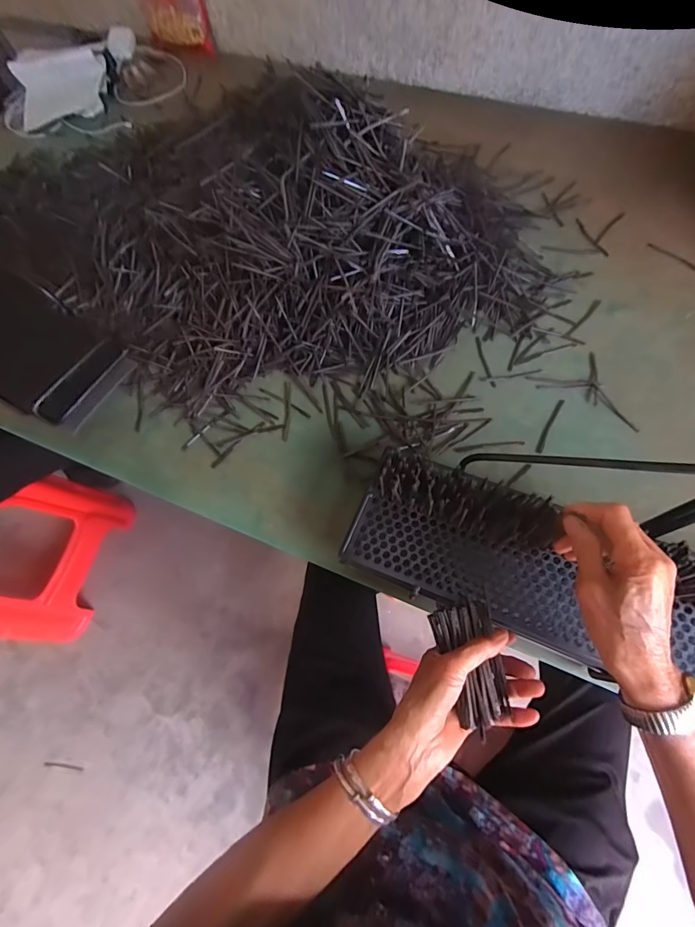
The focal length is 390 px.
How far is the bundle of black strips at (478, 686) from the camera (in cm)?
37.3
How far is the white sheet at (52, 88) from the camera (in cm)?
89.4
